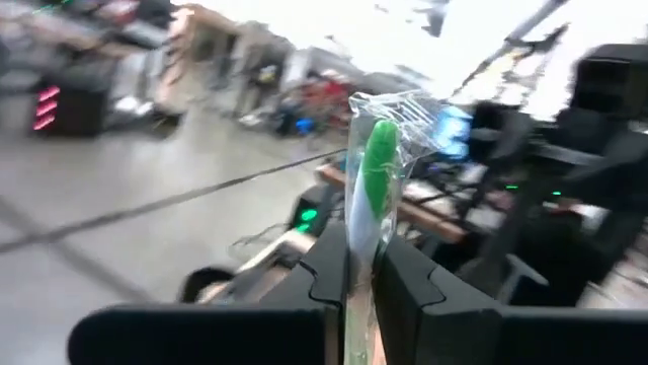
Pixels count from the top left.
Is the green toothbrush near (377, 167) at less than 20 centimeters from the camera? Reply YES or NO.

YES

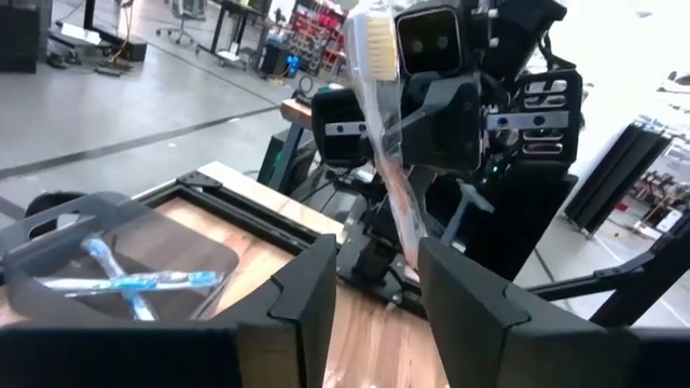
Is the toothbrush near (380, 97) at less than 36 centimeters from the camera? Reply YES or NO.

YES

